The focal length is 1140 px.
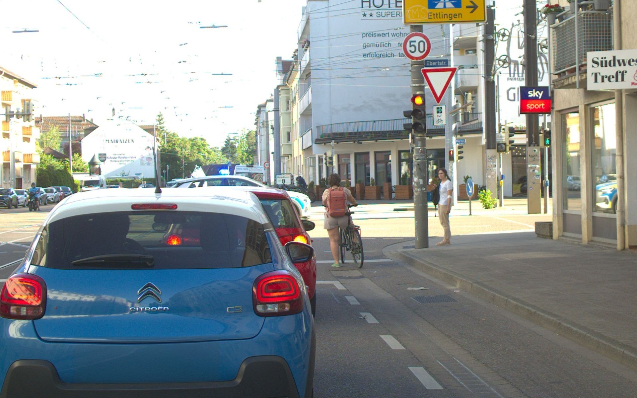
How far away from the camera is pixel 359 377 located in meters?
9.07

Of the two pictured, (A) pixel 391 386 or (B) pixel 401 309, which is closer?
(A) pixel 391 386

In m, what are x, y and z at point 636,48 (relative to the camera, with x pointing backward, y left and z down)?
(-18.71, -5.27, -2.39)

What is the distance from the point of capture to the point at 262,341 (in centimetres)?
564

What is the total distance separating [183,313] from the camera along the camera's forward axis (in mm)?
5574

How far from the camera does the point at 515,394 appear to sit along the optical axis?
8294 millimetres

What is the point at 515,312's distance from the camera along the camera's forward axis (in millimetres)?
13041

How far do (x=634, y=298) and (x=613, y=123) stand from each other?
29.3 feet

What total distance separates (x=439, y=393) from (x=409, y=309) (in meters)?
5.56

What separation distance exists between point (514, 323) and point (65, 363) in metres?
7.30

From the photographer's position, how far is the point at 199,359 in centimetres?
557

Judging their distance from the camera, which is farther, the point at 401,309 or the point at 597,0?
the point at 597,0

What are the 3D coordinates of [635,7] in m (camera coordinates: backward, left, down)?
(-18.74, -5.26, -3.07)

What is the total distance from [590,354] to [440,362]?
1301 millimetres

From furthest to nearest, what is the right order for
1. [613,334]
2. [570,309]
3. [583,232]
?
1. [583,232]
2. [570,309]
3. [613,334]

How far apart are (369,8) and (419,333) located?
209 feet

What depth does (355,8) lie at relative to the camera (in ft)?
242

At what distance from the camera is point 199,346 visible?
5.56 metres

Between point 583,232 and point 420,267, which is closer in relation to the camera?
point 420,267

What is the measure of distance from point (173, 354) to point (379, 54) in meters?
69.4

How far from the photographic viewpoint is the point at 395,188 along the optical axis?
67.0 m

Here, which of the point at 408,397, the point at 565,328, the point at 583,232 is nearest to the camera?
the point at 408,397

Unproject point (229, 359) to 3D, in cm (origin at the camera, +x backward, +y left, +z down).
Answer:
(-558, 43, 80)
